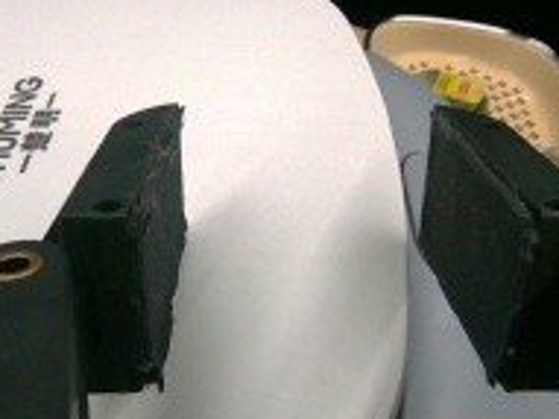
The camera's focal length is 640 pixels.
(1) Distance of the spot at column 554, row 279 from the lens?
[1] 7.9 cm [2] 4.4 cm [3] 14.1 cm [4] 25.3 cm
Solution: [1] 7.9 cm
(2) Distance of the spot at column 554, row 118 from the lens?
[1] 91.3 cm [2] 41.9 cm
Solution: [2] 41.9 cm
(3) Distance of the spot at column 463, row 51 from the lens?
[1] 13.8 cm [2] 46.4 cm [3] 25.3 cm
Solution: [2] 46.4 cm
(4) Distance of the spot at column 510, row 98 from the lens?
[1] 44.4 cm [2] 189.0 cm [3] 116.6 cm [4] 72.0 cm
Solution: [1] 44.4 cm
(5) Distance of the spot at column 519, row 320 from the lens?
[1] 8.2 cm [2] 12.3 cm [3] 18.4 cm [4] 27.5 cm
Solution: [1] 8.2 cm
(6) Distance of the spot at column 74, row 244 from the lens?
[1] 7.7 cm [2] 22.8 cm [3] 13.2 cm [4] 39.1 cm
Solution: [1] 7.7 cm
